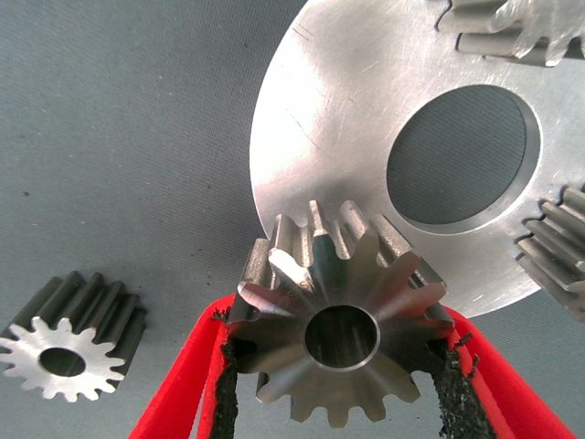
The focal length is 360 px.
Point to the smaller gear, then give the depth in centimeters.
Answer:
(67, 352), 13.1 centimeters

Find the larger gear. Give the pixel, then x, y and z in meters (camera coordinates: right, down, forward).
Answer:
(341, 321), at (0.010, 0.022, 0.081)

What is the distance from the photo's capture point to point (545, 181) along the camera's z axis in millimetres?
124

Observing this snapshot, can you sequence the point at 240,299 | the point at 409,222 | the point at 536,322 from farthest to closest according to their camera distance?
the point at 536,322 → the point at 409,222 → the point at 240,299

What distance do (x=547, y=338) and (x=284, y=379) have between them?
0.161m

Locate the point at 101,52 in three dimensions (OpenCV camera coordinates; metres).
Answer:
(-0.057, -0.049, 0.102)

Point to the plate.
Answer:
(356, 119)

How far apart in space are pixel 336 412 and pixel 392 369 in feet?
0.055

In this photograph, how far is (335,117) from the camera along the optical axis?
10.8cm

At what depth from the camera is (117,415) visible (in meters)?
0.178

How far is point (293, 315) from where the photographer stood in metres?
0.074

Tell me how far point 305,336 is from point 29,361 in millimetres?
111

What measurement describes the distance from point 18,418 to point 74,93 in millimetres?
165

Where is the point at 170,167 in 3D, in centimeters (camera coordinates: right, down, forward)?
(-4.3, -1.9, 11.9)

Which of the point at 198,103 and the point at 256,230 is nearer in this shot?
the point at 198,103

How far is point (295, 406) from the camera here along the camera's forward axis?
0.081 metres

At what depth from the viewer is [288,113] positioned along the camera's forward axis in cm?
10.7

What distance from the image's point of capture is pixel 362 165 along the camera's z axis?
11.6 cm

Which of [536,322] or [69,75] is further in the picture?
[536,322]

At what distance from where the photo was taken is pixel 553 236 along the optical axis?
122 millimetres
